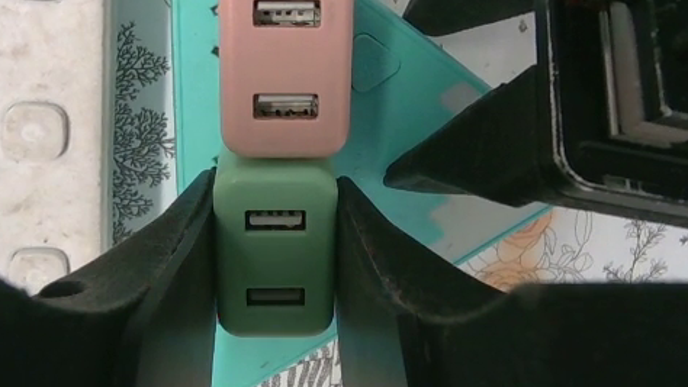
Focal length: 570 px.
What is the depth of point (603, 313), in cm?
3.3
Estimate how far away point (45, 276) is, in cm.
15.9
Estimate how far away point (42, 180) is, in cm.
15.3
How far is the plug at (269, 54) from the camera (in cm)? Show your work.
Real size ≈ 2.4 cm
Opposite edges: (221, 54), (350, 54)
Size in the image = 350 − 221 = 129 px
Depth = focal length × real size ÷ size in the image = 570 × 2.4 ÷ 129 = 10.6 cm
